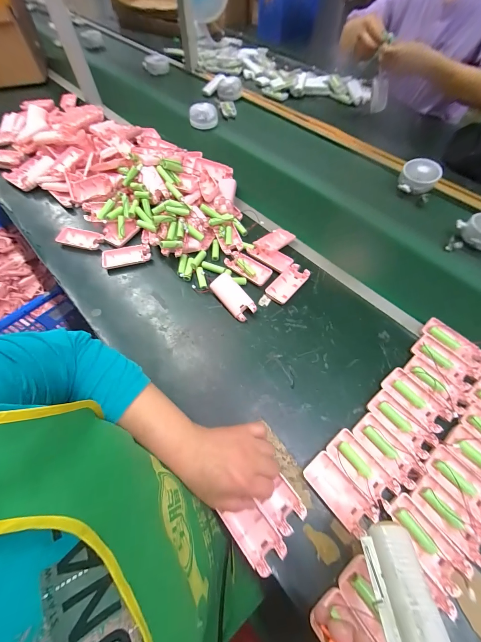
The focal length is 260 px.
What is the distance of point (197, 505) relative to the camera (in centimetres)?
31.8

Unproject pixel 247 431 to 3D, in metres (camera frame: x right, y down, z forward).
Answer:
(0.008, 0.142, 0.327)

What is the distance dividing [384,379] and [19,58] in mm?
1534

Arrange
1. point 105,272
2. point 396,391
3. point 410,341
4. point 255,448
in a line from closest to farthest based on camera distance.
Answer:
1. point 255,448
2. point 396,391
3. point 410,341
4. point 105,272

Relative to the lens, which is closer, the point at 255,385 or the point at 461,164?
the point at 255,385

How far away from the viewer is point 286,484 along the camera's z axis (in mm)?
338

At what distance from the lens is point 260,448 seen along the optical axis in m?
0.32

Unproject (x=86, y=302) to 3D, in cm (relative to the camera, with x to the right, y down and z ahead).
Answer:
(-29.2, -3.5, 48.5)

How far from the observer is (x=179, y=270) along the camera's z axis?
0.51 meters

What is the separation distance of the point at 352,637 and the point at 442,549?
165 millimetres

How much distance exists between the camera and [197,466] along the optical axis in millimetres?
290

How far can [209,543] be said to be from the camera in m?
0.30

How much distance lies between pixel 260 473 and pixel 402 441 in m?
0.22

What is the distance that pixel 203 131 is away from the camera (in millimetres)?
831

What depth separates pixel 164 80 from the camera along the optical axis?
106.9 cm

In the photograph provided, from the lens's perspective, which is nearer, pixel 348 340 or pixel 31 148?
pixel 348 340

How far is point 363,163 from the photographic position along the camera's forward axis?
2.304 feet

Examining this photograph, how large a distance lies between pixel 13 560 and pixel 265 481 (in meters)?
0.23

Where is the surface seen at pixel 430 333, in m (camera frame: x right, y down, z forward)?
(0.331, 0.023, 0.444)

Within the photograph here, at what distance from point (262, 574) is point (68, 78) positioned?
176.4cm

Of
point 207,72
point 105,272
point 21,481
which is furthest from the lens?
point 207,72

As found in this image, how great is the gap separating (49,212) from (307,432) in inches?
29.49

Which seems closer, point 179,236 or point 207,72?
point 179,236
